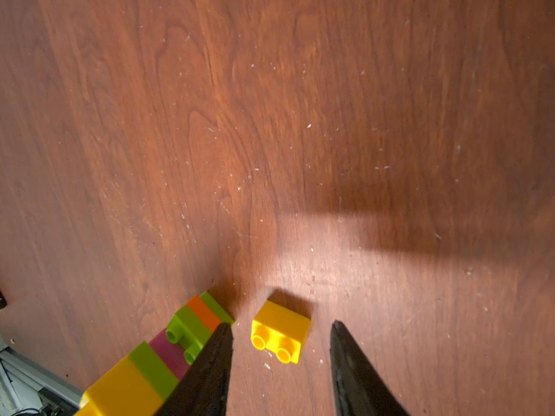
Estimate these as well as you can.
### Please determine whether the loose yellow lego brick @ (280, 337) is closer to the camera than the point at (310, 385). Answer yes or no.
yes

### In three-dimensional space, how far apart are the loose yellow lego brick @ (280, 337) and the toy blocks @ (162, 360)?
~2.8 in

### Can you tell if the toy blocks @ (162, 360) is more than 3.2 in away from the camera? Answer yes or no.
yes

### Identify the one closer to the camera: the point at (187, 313) or the point at (183, 254).
the point at (187, 313)

### What's the distance to the point at (412, 163) from the camera position?
~3.9 in

### Would the point at (371, 326) be farther from the viewpoint than the point at (178, 174)? Answer yes or no.
no

### Would the point at (49, 338) be more than 30 in from the camera in this shot? Answer yes or no.
no

### Tell me how far it is between the point at (412, 163) and the point at (183, 254).
~6.4 in

